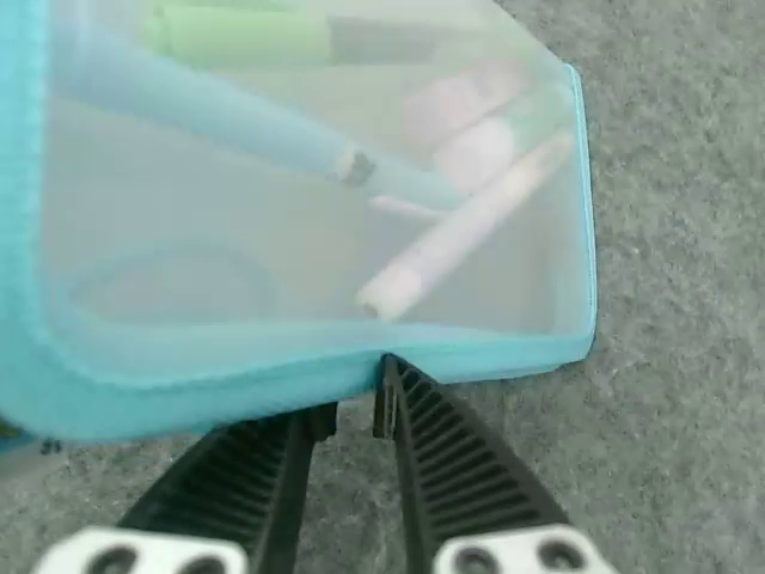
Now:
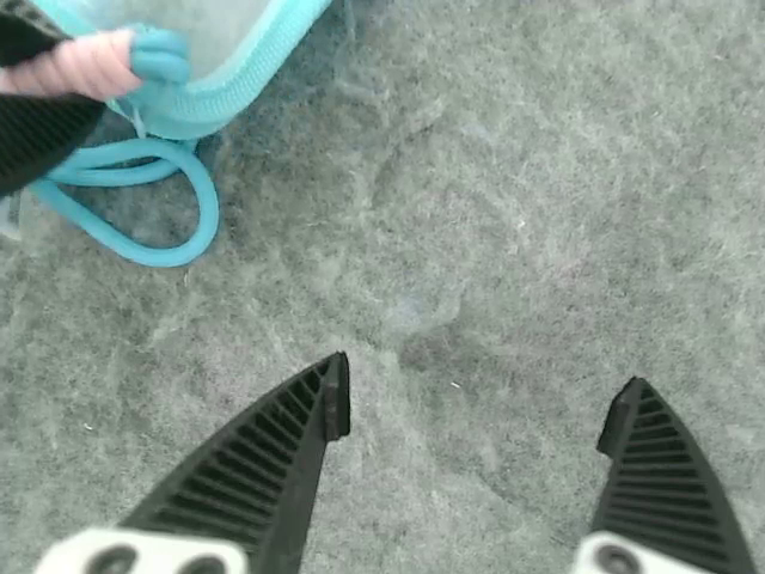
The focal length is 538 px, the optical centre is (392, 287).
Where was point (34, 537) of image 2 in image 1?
out of view
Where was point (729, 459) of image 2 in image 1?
out of view
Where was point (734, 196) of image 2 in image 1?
out of view
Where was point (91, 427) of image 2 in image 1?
out of view
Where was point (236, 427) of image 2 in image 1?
on the gripper
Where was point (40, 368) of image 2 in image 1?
out of view
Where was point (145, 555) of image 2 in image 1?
on the gripper
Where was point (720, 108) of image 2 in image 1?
out of view
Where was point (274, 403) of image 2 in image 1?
on the gripper
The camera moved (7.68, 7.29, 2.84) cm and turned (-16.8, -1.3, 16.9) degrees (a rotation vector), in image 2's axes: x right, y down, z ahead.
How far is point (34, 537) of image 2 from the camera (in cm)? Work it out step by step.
In image 1: out of view, so can't triangulate
Depth ≈ 17.7 cm
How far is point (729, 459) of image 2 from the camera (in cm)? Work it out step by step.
In image 1: out of view, so can't triangulate
Depth ≈ 18.9 cm
